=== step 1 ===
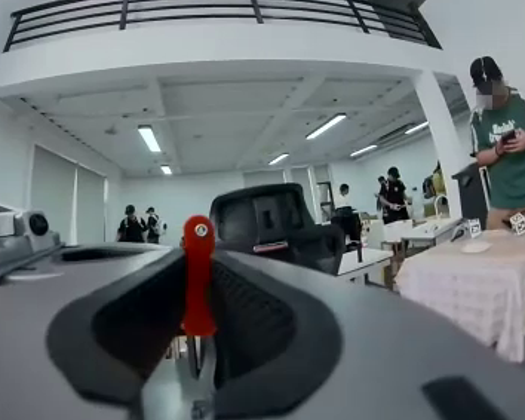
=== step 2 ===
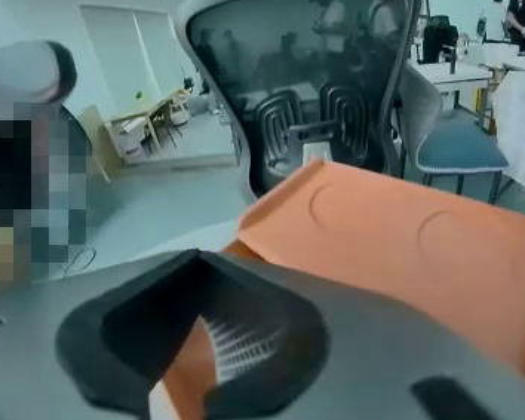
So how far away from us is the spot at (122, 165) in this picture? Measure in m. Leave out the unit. 2.68
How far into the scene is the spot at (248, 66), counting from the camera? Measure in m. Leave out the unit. 0.43
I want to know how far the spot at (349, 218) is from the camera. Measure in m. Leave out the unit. 0.20
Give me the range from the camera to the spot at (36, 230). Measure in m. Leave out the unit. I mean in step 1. 0.12
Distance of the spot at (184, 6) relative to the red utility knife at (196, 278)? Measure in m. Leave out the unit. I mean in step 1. 2.75
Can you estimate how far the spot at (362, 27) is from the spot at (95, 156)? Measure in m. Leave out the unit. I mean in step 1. 5.41
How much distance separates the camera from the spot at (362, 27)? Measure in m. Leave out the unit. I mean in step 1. 2.31
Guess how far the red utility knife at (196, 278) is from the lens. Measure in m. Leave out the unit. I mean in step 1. 0.11
